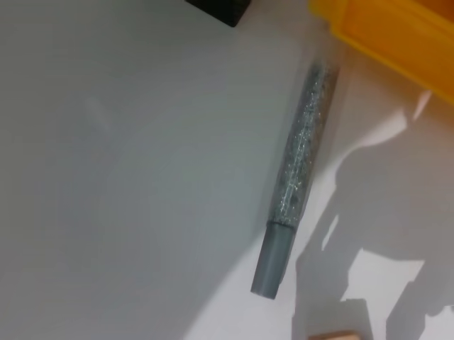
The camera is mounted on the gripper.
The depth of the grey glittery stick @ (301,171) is 20 cm.
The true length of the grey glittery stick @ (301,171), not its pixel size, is 11 cm.
